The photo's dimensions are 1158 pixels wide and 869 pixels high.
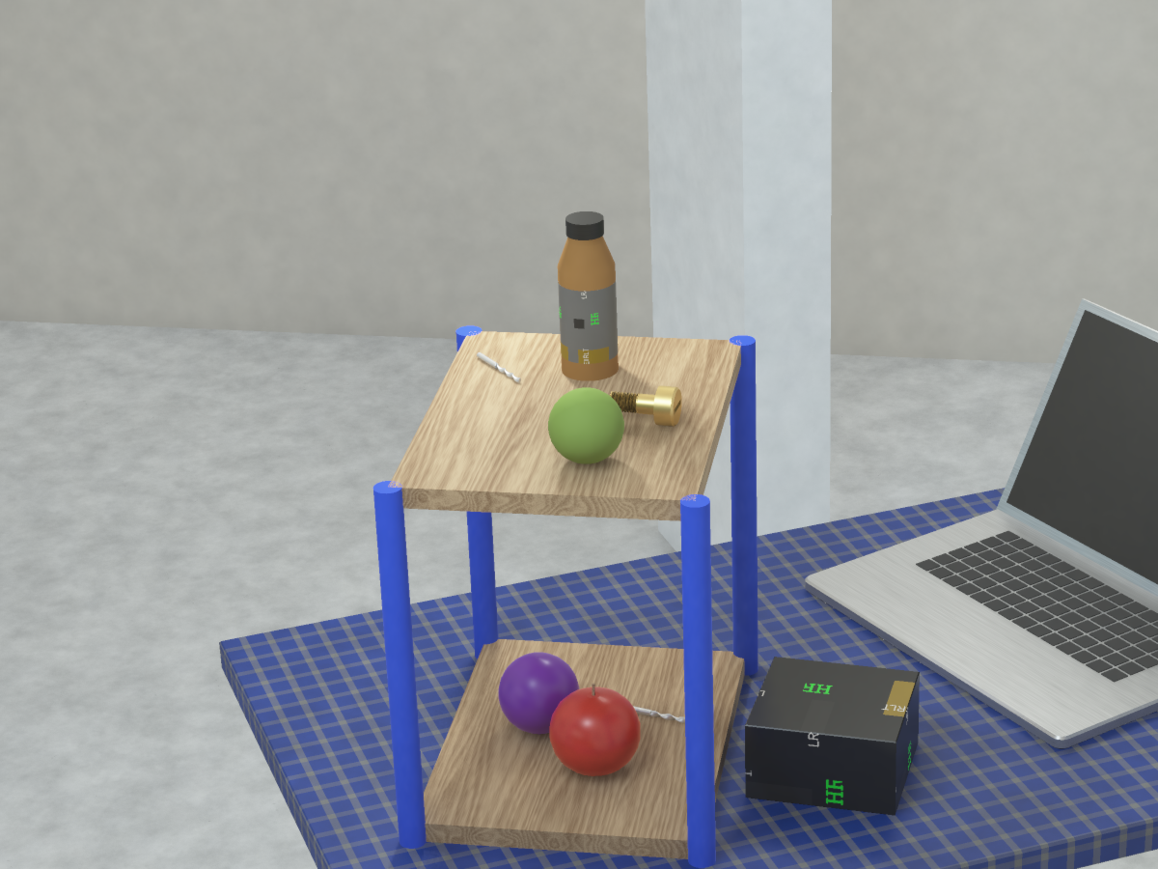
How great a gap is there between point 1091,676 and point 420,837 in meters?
0.596

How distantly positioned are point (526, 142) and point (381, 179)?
27.9cm

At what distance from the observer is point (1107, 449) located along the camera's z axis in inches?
100.32

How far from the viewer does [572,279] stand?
2.177 m

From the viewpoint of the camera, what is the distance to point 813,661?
7.474ft

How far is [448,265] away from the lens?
16.492 ft

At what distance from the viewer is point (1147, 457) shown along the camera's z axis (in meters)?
2.510

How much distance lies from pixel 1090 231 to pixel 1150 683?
253.7 cm

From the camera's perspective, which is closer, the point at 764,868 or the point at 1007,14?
the point at 764,868

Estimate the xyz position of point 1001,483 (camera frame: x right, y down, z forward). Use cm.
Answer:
(67.9, 7.8, 447.5)

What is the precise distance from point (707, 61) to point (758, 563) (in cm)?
136.7

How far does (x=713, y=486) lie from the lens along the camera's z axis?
4074mm

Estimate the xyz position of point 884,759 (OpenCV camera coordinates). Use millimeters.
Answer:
(238, 253, 2171)

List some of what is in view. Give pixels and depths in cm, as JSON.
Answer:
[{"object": "box", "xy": [832, 735], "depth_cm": 217.4}, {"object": "bolt", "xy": [653, 405], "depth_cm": 211.4}]

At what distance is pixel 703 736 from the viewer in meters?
2.085

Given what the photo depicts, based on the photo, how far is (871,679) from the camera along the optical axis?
2.249 metres

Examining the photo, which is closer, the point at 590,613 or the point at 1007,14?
the point at 590,613

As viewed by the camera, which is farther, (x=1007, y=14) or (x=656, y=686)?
(x=1007, y=14)
